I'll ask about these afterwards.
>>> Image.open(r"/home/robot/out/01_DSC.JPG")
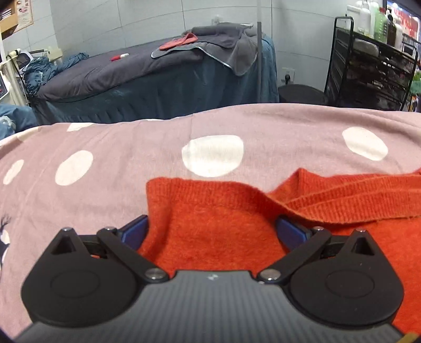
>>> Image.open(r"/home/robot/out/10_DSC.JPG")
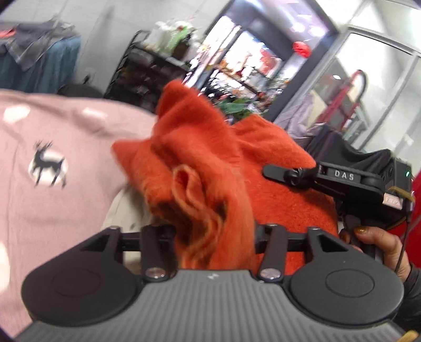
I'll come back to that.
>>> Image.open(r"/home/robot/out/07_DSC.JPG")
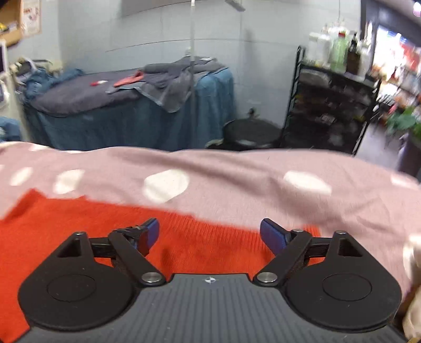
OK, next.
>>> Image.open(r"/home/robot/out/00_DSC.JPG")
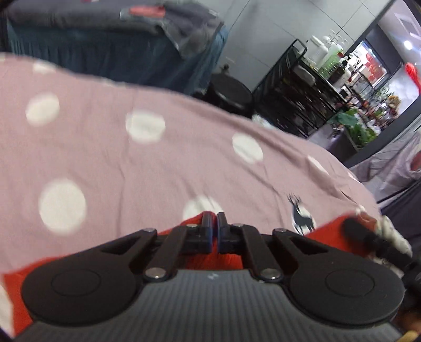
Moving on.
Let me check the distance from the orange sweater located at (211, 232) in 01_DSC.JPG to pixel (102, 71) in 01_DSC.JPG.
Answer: 91.5 centimeters
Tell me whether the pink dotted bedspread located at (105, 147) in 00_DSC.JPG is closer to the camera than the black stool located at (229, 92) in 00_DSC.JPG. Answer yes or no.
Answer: Yes
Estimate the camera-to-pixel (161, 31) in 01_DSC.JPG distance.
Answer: 110.6 centimeters
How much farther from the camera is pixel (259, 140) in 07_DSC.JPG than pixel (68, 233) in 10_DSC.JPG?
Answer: 71.3 centimeters
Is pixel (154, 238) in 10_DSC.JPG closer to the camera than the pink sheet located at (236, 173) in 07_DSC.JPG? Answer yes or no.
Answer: Yes
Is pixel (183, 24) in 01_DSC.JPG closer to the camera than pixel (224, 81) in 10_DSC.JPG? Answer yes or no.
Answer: Yes
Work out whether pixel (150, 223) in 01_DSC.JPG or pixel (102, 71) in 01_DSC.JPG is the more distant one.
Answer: Pixel (102, 71) in 01_DSC.JPG
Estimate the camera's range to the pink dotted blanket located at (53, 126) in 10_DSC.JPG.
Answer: 24.6 centimeters
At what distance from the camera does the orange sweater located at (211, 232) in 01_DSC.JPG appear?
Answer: 12.6 centimeters
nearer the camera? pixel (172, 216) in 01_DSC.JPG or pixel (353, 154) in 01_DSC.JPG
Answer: Pixel (172, 216) in 01_DSC.JPG
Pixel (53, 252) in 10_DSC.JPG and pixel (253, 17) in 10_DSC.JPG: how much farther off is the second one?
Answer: 268.2 centimeters
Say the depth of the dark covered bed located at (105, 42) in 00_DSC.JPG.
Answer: 55.8 centimeters
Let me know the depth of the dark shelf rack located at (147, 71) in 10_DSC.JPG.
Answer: 79.0 centimeters
